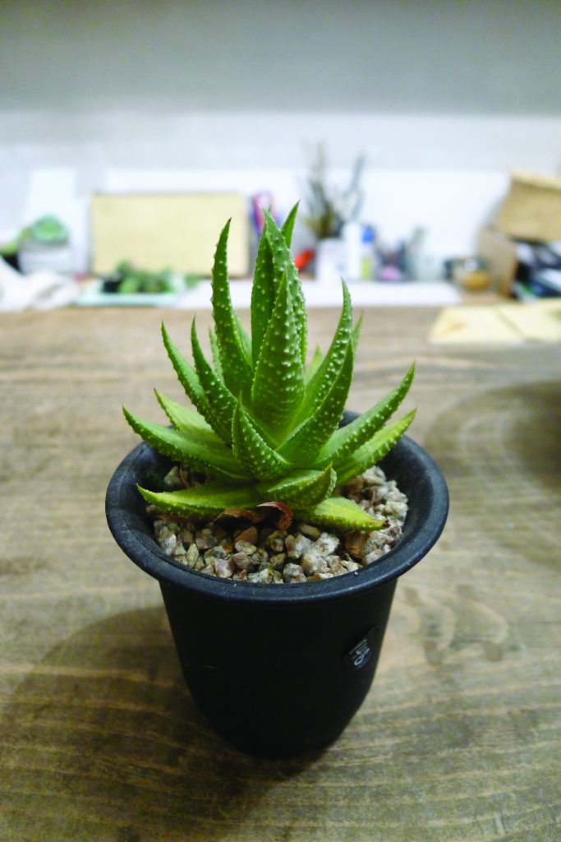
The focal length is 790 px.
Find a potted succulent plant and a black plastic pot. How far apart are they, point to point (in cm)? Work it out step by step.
Potted succulent plant: pixel (291, 478), depth ≈ 21.3 cm
Black plastic pot: pixel (275, 627), depth ≈ 20.7 cm
Difference in the image plane ≈ 3.9 cm
Depth difference = 21.3 − 20.7 = 0.6 cm
Total distance = √(difference in the image plane² + depth difference²) = √(3.9² + 0.6²) = 3.9 cm
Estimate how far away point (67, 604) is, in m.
0.249
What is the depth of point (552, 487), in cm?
28.1
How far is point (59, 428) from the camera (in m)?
0.303
